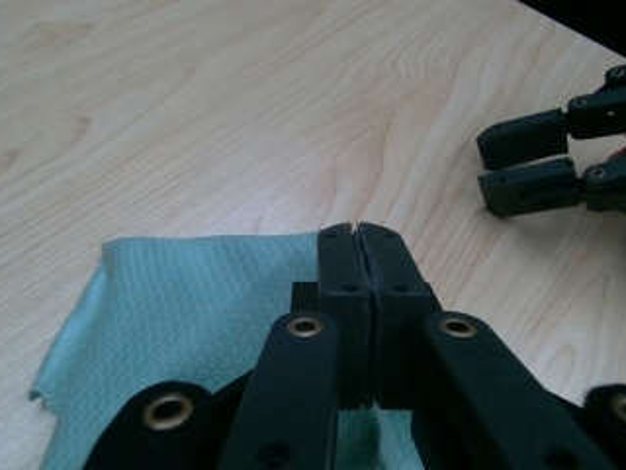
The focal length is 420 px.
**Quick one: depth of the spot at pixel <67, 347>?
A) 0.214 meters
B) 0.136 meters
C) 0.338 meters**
B)

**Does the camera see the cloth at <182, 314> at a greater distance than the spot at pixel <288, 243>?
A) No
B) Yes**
A)

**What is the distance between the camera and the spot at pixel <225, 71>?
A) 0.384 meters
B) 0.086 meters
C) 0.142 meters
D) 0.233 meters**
D)

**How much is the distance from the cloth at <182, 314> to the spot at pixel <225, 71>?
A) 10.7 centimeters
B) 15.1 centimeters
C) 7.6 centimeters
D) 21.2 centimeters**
B)

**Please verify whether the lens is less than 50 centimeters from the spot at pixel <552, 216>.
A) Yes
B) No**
A)

